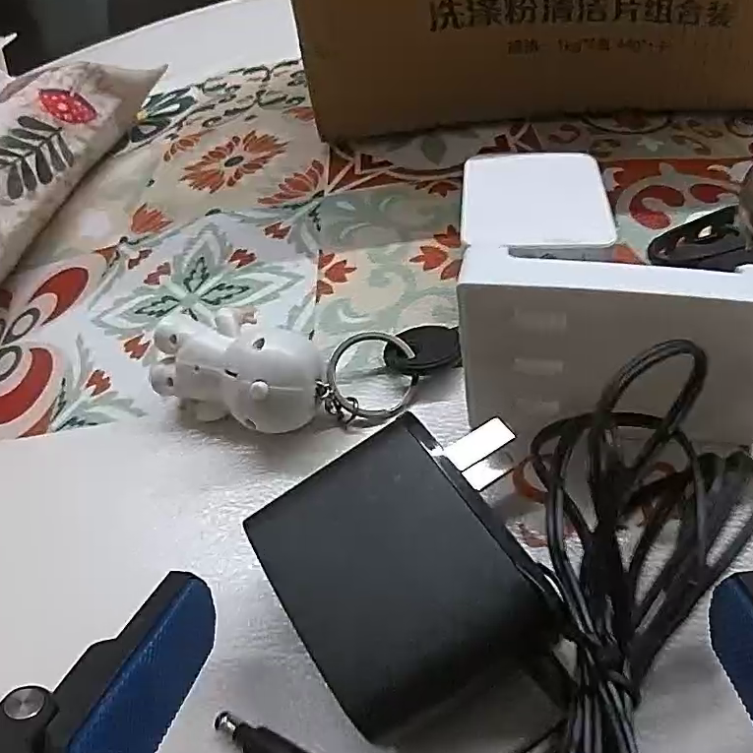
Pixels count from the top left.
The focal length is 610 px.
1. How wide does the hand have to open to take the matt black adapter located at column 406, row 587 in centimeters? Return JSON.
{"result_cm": 4.0}
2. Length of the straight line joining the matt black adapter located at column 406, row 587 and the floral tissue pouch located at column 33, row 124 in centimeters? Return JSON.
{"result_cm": 28.5}
